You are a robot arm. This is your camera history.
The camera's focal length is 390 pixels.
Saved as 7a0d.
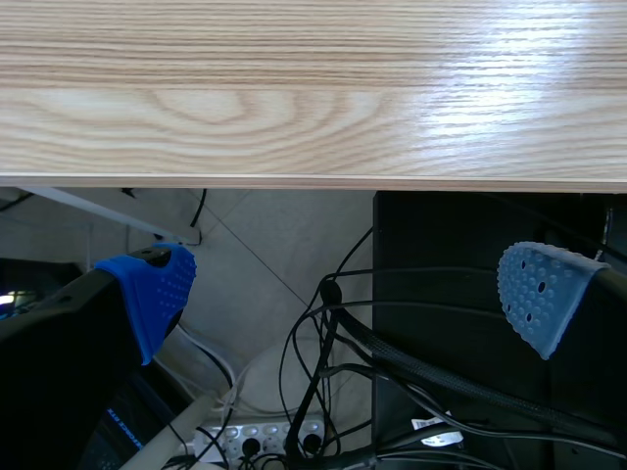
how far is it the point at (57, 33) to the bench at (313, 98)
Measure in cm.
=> 10.6 centimetres
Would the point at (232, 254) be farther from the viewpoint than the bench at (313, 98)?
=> Yes
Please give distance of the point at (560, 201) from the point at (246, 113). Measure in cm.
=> 33.7 centimetres
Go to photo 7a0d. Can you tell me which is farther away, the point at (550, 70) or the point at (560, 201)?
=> The point at (560, 201)
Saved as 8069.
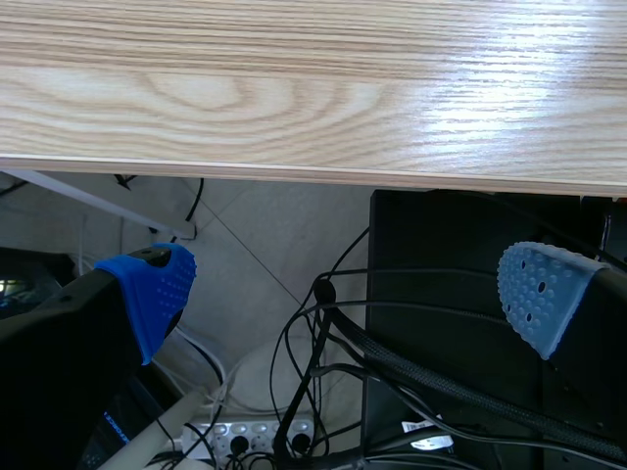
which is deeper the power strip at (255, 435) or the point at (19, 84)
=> The power strip at (255, 435)
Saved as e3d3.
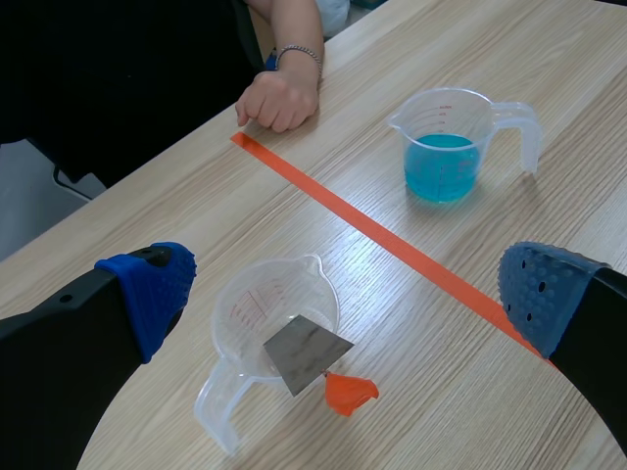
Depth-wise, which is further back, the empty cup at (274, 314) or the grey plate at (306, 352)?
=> The empty cup
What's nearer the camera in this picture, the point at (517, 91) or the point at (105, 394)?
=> The point at (105, 394)
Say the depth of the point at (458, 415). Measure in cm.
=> 29.6 centimetres
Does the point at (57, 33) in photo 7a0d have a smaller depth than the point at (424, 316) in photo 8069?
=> Yes
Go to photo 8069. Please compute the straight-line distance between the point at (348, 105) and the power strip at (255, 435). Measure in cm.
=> 86.0 centimetres
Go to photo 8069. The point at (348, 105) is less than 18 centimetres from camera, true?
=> Yes
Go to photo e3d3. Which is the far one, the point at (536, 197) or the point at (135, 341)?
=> The point at (536, 197)
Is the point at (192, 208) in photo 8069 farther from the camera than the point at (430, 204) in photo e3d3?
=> Yes
